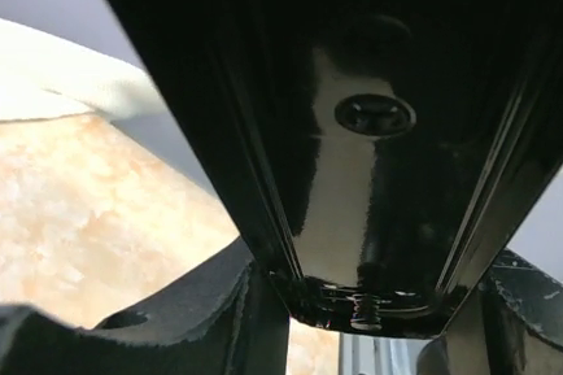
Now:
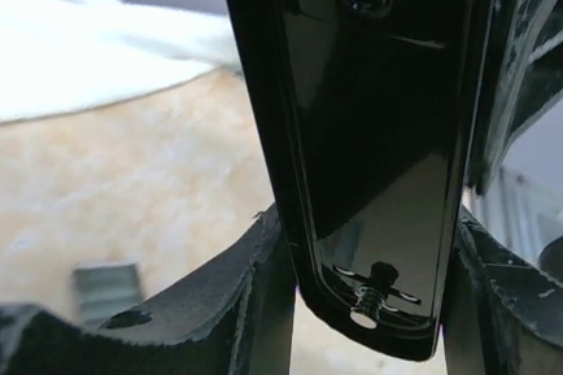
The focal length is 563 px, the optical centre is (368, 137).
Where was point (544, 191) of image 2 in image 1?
hidden
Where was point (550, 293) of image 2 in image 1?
on the gripper
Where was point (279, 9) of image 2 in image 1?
moved
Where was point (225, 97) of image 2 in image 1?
[94, 144]
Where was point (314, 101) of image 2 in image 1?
moved
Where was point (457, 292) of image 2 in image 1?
on the gripper
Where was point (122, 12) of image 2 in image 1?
out of view
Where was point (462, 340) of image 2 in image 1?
on the gripper
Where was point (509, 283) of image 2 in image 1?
on the gripper
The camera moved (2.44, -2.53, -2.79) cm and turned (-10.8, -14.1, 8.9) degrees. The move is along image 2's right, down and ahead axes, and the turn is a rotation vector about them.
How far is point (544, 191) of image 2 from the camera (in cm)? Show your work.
Match in image 1: hidden, so can't triangulate
Depth ≈ 75.6 cm
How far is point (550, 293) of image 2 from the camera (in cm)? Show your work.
Match in image 1: it moves with the camera, so can't triangulate
Depth ≈ 8.4 cm
